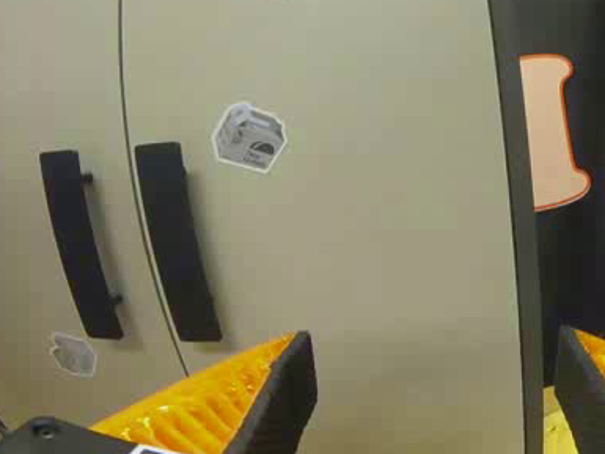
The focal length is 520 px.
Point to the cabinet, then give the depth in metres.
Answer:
[244, 117], 0.288 metres

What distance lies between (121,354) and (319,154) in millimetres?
216

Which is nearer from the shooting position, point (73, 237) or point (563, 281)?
point (73, 237)

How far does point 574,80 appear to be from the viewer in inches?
28.64

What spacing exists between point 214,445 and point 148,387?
27.7 cm

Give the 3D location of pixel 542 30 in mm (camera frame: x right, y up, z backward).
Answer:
(397, 370, -713)

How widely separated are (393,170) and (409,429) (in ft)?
0.70

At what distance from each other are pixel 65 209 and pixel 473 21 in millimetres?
280

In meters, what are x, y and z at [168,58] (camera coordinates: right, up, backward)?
(-0.086, 0.109, -0.284)

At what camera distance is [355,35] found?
26.8 cm

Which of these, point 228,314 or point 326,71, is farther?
point 228,314

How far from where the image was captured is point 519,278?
29.4 cm

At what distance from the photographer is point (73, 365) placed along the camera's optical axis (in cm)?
34.9

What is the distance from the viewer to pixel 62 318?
339 mm

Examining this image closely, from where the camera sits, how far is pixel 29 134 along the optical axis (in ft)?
1.01

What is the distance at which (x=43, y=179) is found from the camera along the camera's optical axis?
0.28 m

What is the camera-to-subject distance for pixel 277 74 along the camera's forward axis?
0.917ft

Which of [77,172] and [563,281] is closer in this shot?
[77,172]
